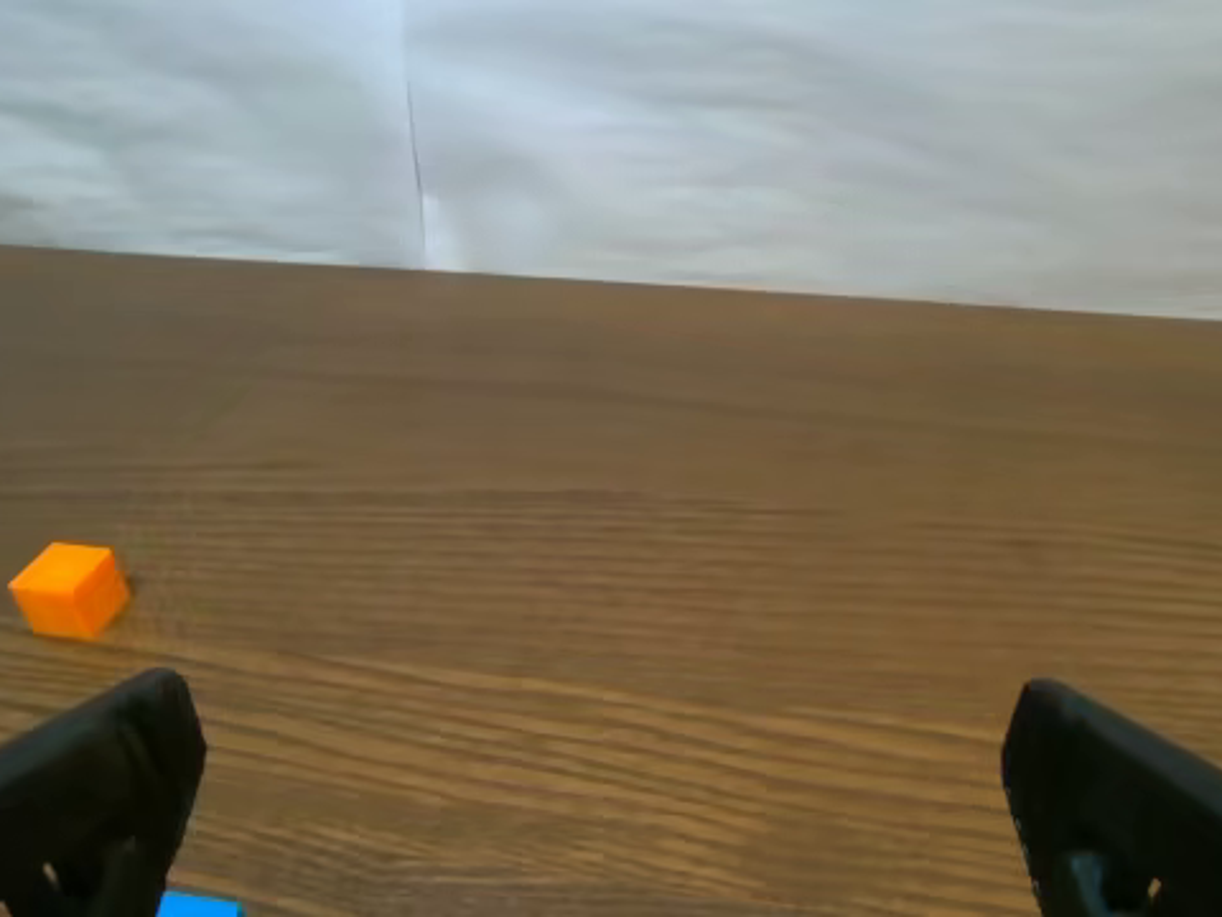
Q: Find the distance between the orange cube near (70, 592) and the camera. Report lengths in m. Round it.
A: 0.32 m
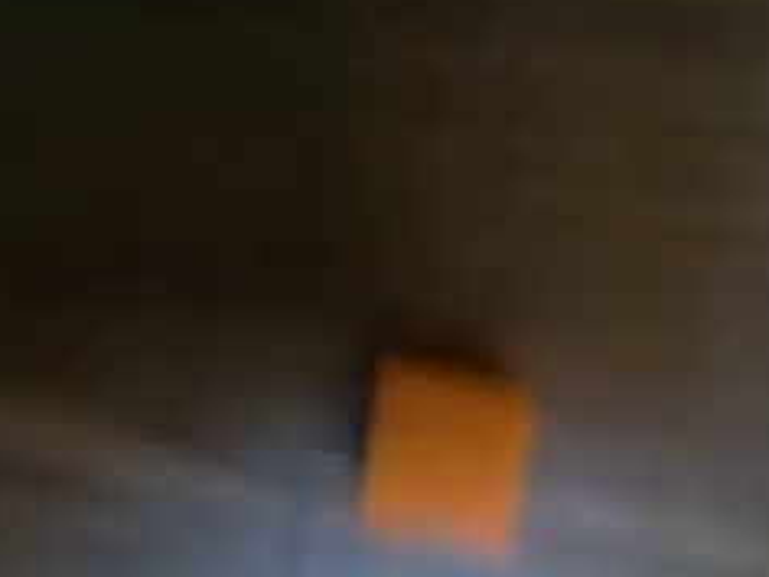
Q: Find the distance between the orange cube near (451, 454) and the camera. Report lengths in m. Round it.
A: 0.17 m
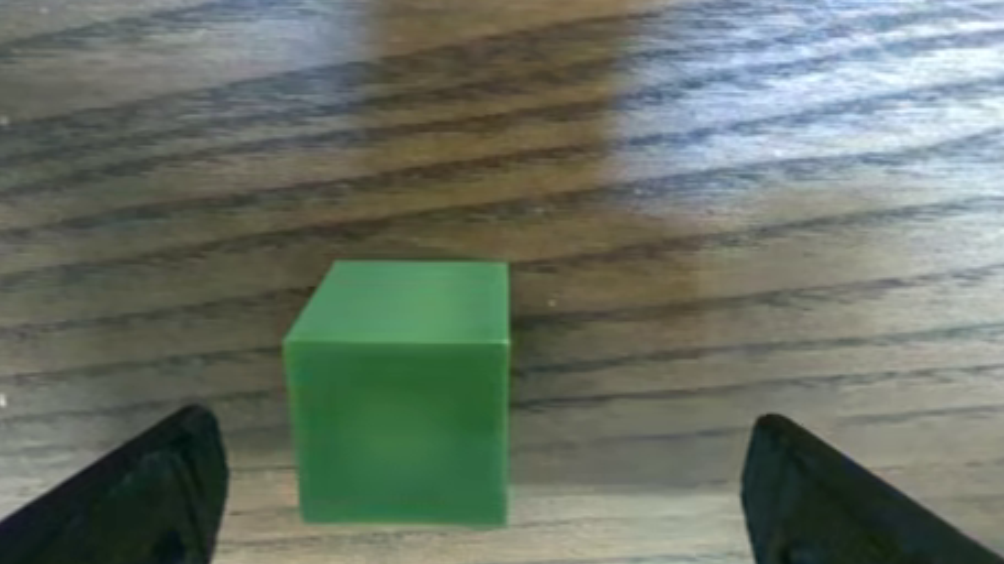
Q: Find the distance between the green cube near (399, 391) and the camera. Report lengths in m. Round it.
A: 0.08 m
